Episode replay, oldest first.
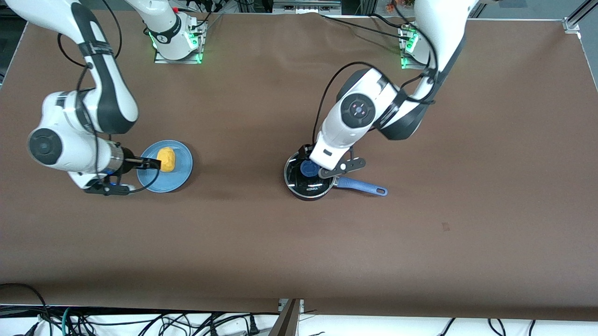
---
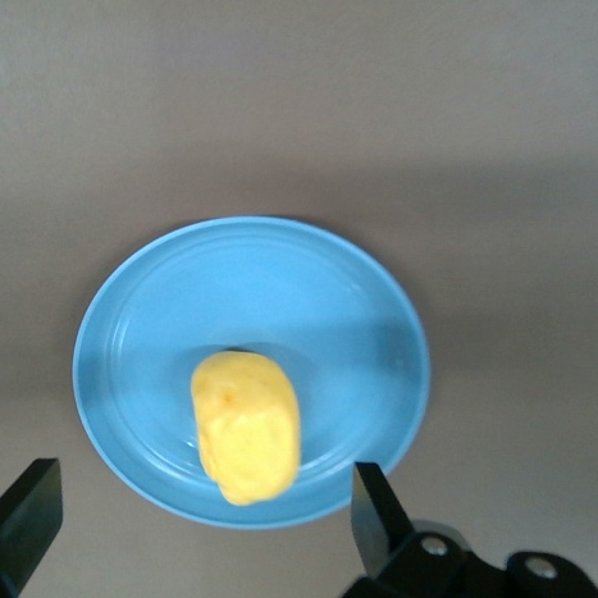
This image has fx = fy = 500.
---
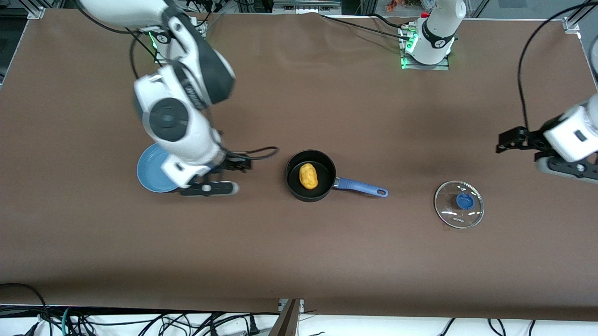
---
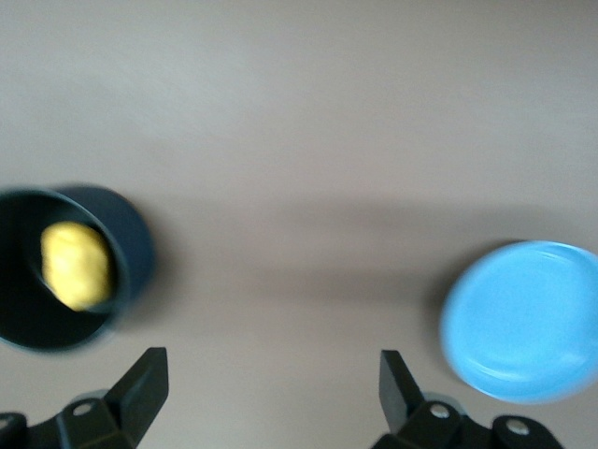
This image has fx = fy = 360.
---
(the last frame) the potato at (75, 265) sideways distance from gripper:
Left: 22.4 centimeters.
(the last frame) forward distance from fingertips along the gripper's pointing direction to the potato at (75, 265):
21.4 centimeters.
